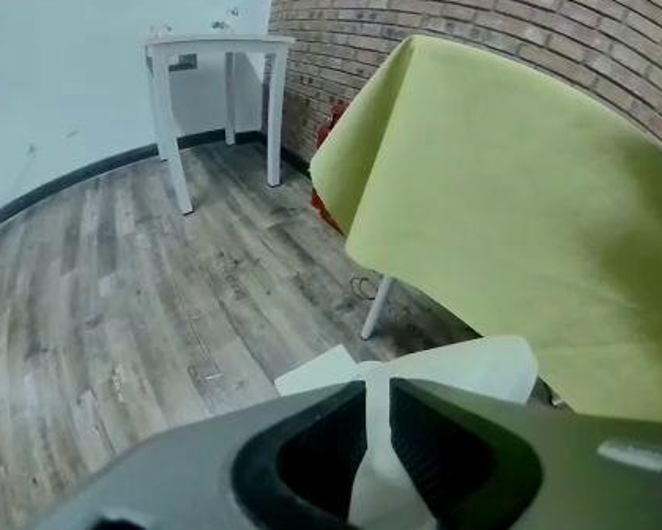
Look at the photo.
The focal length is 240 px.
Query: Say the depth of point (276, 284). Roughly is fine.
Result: 887 mm.
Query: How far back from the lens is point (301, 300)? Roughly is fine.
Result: 852 mm.
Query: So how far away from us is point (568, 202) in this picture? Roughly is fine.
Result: 144 mm.
